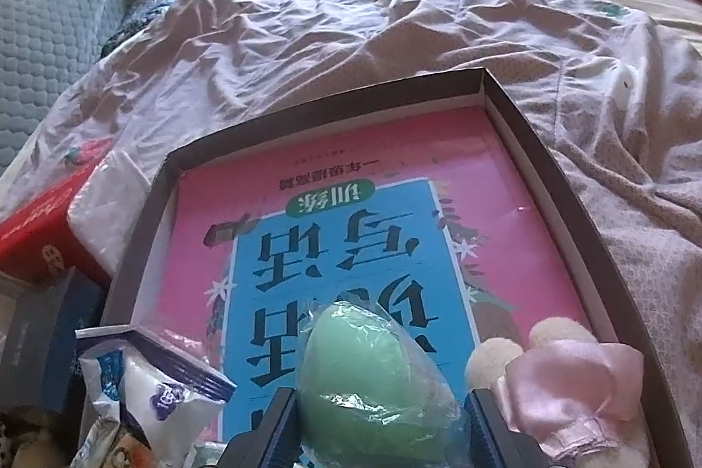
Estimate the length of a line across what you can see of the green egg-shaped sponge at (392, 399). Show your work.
Real size ≈ 4.2 cm
Opposite edges: (299, 385), (447, 408)
Apparent size = √((447 − 299)² + (408 − 385)²) = 150 px
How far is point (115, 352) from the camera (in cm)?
12.3
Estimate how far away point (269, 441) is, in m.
0.091
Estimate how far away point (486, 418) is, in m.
0.101
